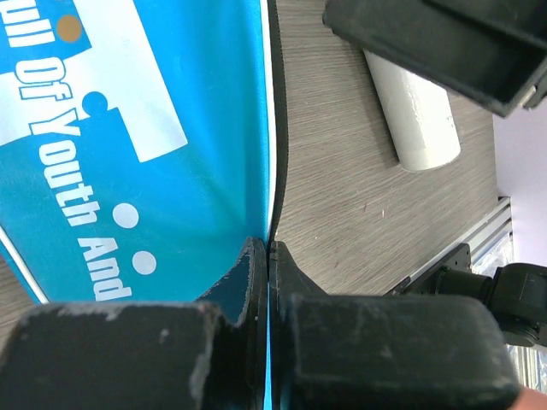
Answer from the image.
**Question:** Depth to point (x=174, y=65), please. Use centimetres.
**Answer:** 16.2 cm

**Question:** Please estimate how far point (x=1, y=243) lies from point (x=31, y=20). Use centimetres.
**Answer:** 11.5 cm

**Question:** Which one is more distant from the lens: point (x=497, y=285) or point (x=1, y=243)?
**Answer:** point (x=497, y=285)

